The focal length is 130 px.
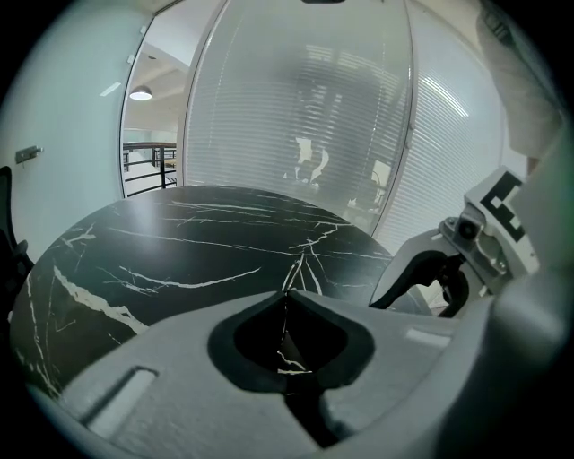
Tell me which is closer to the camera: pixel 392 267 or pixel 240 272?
pixel 392 267

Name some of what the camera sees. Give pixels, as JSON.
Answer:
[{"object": "glass wall", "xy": [304, 135]}]

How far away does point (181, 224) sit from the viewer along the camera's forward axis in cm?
23.3

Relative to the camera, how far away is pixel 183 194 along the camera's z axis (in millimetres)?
370

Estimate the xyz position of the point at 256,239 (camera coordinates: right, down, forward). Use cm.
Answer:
(-5.7, 2.2, 24.6)

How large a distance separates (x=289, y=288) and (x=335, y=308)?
10.2 centimetres

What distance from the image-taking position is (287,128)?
1.691 feet

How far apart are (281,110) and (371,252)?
2.117 ft

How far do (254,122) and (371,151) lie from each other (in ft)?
1.806

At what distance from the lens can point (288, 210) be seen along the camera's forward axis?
42.3 centimetres

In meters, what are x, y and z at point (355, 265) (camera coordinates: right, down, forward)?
(0.128, 0.071, 0.232)

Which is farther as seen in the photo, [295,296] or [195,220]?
[195,220]

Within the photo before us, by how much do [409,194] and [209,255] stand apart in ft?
2.864

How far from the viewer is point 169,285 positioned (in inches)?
4.79

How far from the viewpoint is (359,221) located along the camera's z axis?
0.664m

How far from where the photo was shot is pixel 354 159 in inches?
21.22

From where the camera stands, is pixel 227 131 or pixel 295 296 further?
pixel 227 131

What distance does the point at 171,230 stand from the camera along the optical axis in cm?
20.8
